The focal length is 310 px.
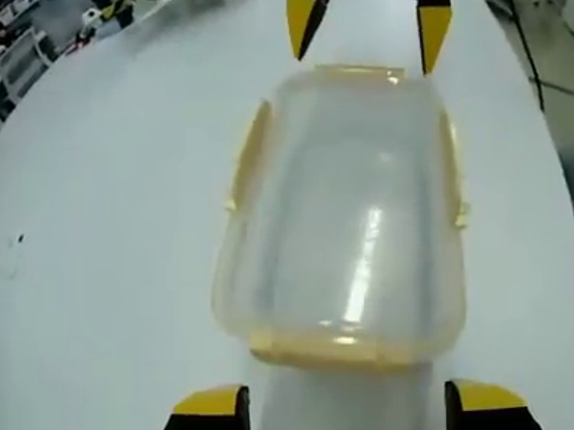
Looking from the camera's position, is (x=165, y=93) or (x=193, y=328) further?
(x=165, y=93)

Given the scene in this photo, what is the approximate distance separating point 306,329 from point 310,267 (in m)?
0.042

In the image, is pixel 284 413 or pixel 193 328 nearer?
pixel 284 413

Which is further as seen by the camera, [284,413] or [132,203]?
[132,203]

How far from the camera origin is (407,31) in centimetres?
35.8

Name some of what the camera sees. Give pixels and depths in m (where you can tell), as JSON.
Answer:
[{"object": "clear yellow-latched plastic container", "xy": [344, 219]}, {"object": "white table", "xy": [91, 329], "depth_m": 0.213}]

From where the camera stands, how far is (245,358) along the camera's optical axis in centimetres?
18.1

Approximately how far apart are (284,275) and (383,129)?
0.503ft

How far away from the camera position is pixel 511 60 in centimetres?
30.3

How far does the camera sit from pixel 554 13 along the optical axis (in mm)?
2009

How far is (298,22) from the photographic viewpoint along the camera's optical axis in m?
0.184

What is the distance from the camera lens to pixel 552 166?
0.210m

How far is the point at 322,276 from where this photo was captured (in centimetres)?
20.0

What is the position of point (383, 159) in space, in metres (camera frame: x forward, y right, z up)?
(0.242, 0.077, 0.046)

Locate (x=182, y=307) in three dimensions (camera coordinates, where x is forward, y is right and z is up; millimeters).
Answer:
(208, -77, -63)

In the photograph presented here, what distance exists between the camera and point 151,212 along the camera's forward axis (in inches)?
10.22

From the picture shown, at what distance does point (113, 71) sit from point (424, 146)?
53.7 centimetres

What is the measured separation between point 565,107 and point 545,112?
0.238 m
